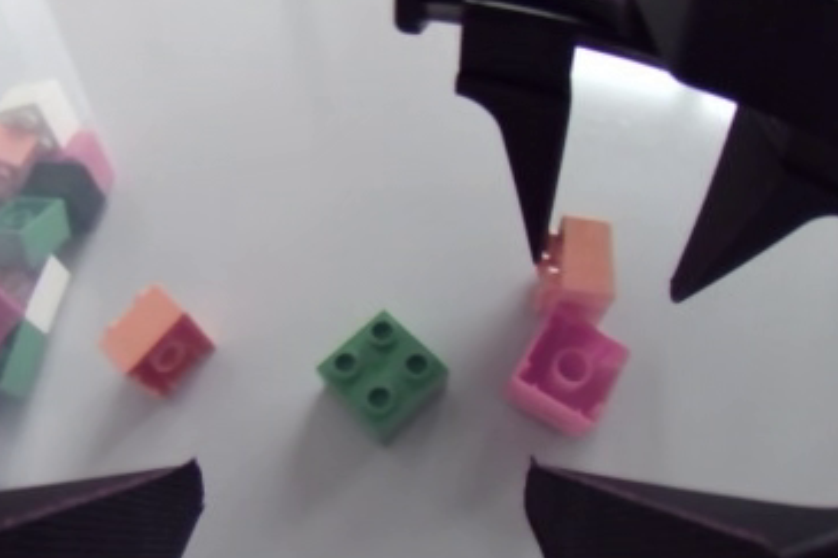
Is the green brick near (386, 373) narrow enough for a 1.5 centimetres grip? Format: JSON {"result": false}
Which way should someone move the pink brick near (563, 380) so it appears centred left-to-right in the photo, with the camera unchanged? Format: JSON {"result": "left"}
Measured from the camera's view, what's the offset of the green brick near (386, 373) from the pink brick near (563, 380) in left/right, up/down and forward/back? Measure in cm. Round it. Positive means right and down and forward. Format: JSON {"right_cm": -6, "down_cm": 0, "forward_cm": 1}
